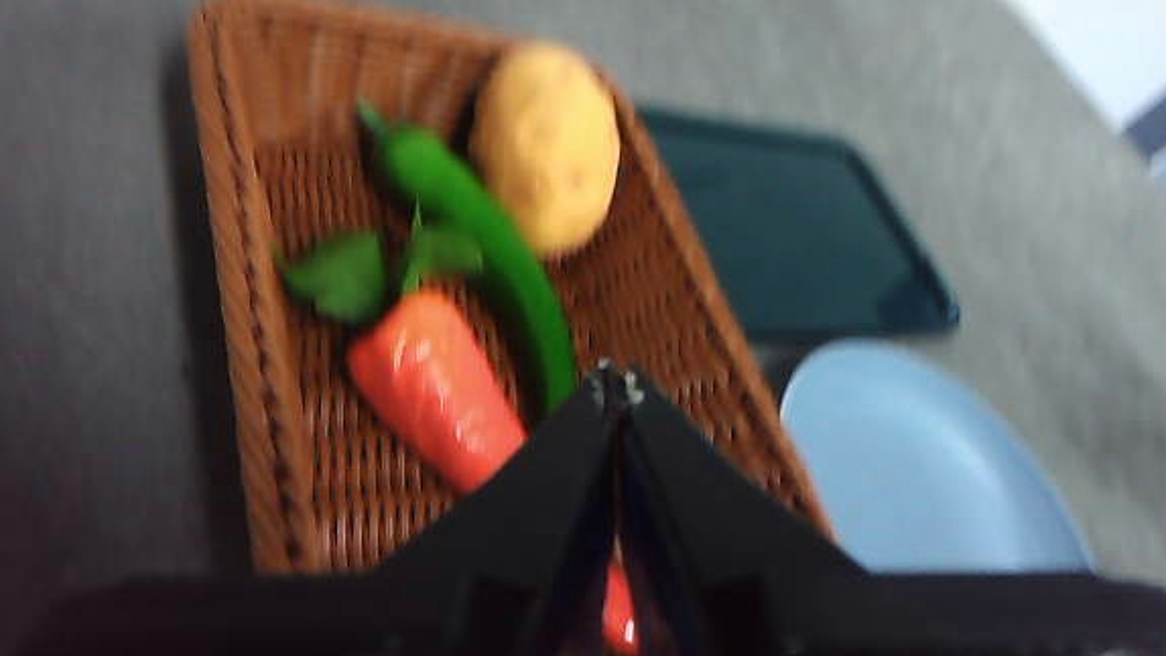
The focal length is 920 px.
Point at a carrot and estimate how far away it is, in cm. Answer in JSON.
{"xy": [433, 384], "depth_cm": 30.4}
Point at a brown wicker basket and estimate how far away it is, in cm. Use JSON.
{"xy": [236, 230], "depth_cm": 28.4}
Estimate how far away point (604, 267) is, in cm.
40.5
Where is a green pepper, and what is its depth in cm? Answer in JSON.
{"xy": [482, 244], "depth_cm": 36.5}
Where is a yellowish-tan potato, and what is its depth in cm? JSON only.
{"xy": [545, 145], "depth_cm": 37.4}
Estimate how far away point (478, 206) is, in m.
0.37
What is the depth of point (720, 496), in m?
0.09
